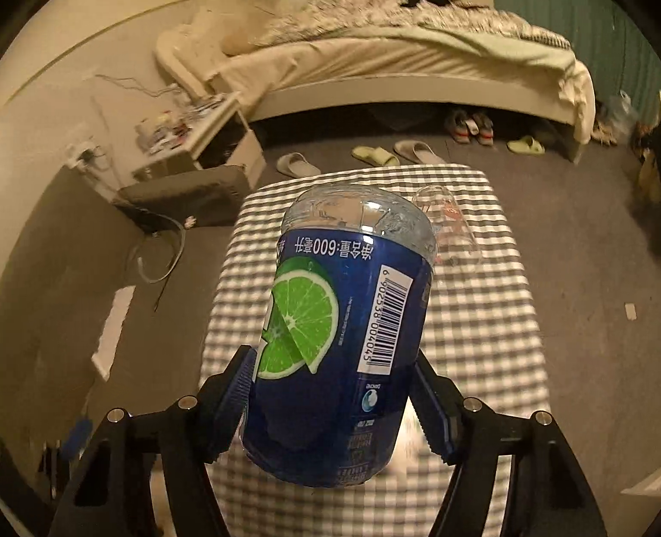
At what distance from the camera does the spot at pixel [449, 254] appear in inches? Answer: 11.4 inches
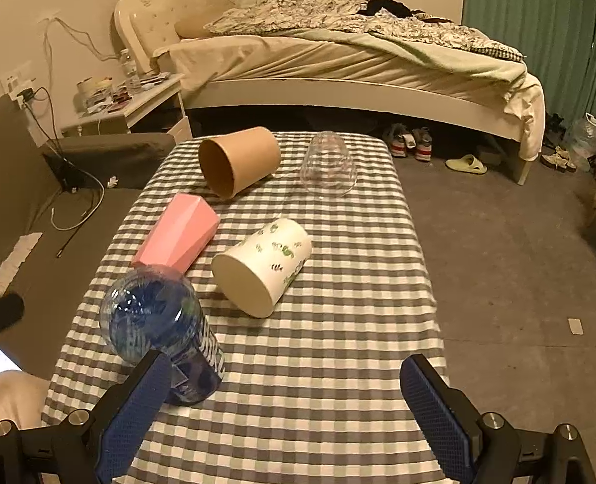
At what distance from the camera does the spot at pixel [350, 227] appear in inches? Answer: 14.5 inches
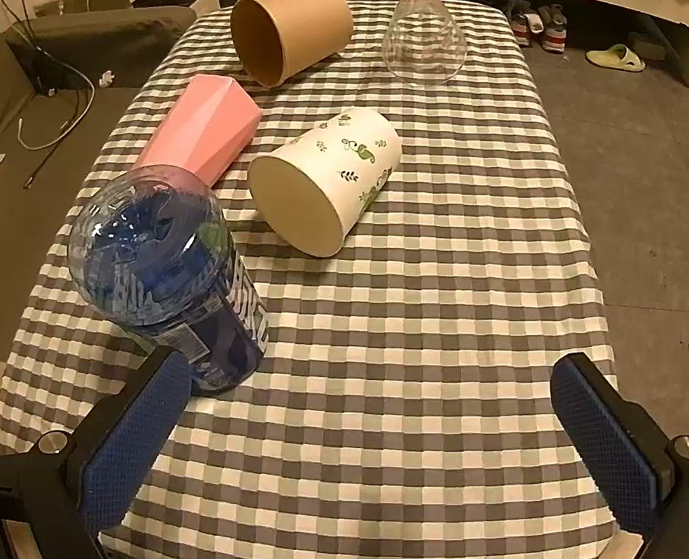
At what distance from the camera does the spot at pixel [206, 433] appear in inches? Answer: 8.5 inches
